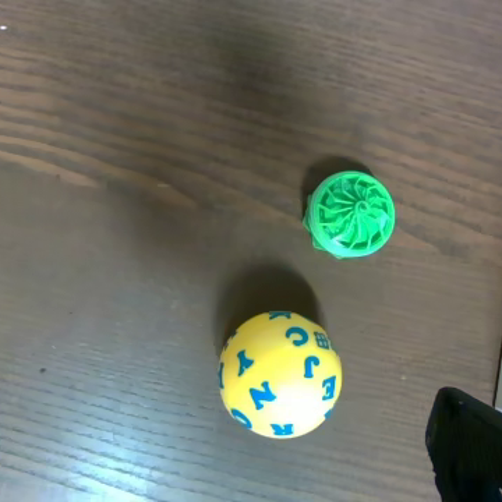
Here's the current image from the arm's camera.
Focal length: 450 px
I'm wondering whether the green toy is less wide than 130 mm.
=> yes
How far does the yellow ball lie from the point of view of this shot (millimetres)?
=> 217 mm
